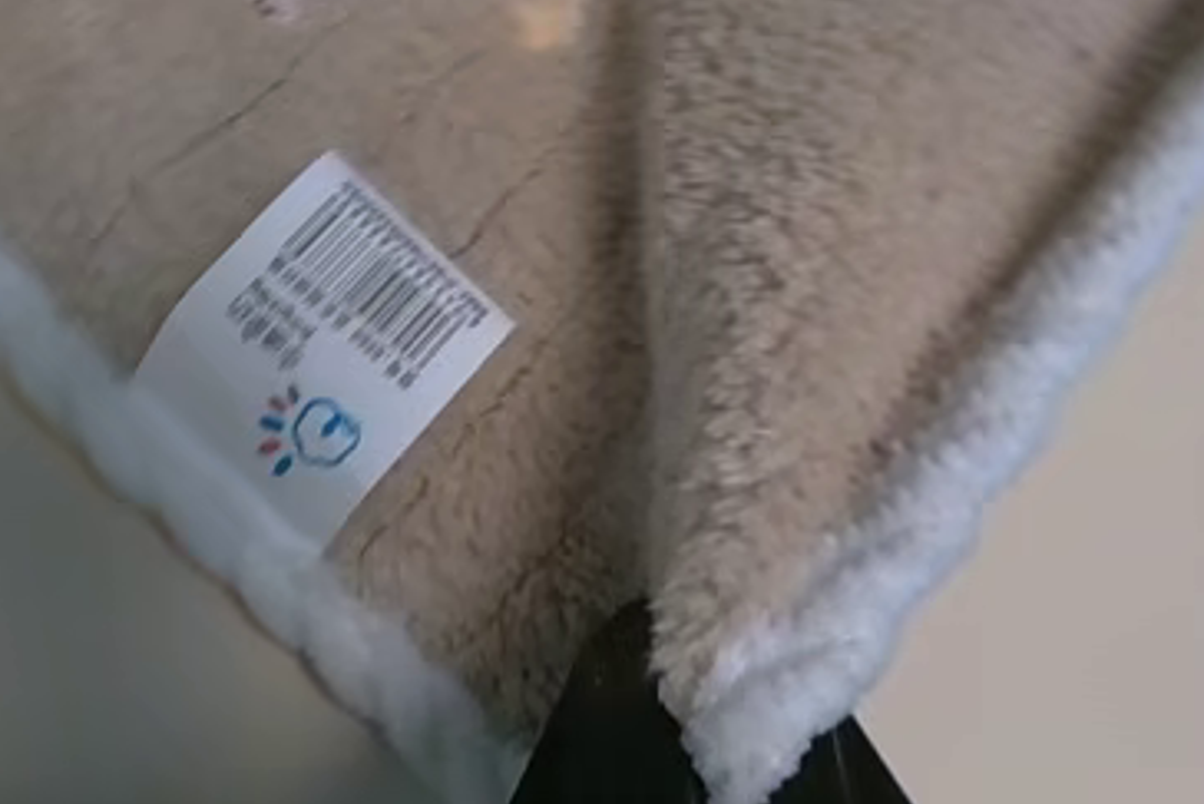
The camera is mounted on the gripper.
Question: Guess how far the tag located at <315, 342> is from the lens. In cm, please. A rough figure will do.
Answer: about 11 centimetres

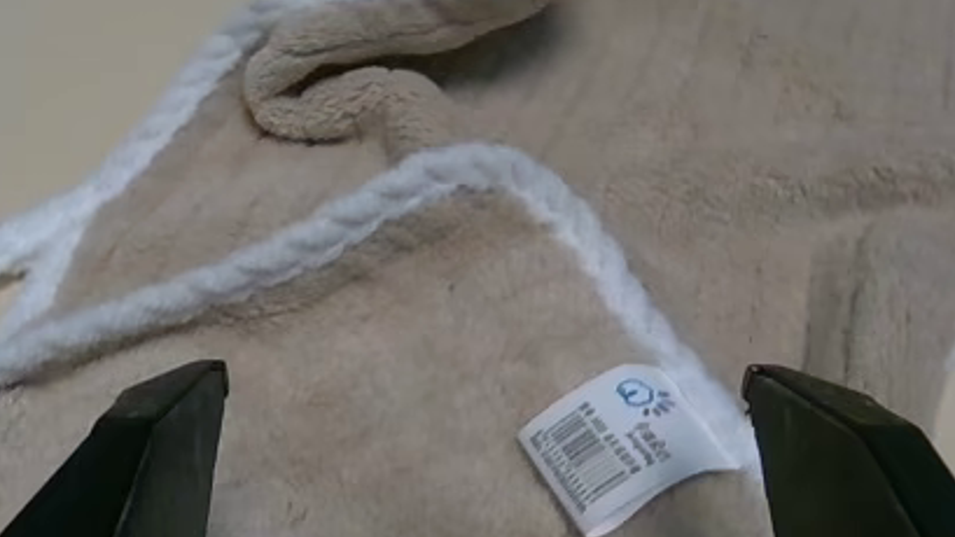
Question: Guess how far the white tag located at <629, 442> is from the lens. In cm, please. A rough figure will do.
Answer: about 16 centimetres

